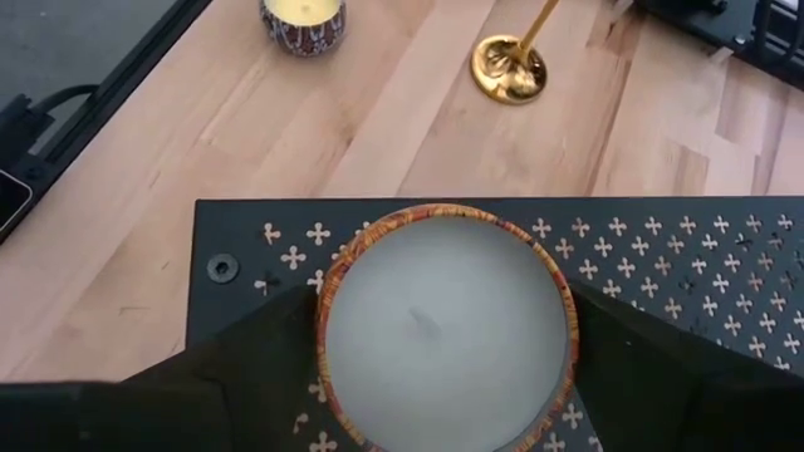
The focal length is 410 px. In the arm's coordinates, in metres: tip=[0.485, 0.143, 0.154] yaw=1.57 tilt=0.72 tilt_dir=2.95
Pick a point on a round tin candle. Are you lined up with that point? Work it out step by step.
Round tin candle: pixel (442, 319)
Spot straight below the gripper: (437, 298)
Error right in the picture ≈ -0.002 m
Error up in the picture ≈ -0.007 m
Picture right, in the arm's axes = (cos(yaw), sin(yaw)) = (cos(1.57), sin(1.57)) = (0.001, 1.000)
Picture up, in the arm's axes = (-sin(yaw), cos(yaw)) = (-1.000, 0.001)
Move = error right * picture right + error up * picture up = -0.002 * (0.001, 1.000) + (-0.007) * (-1.000, 0.001) = (0.007, -0.002) m
New position = tip + move = (0.485, 0.143) + (0.007, -0.002) = (0.492, 0.141) m
Distance to move = sqrt(0.007^2 + (-0.002)^2) = 0.007 m
Lined up (within 0.02 m)? 0.007 < 0.02, so yes
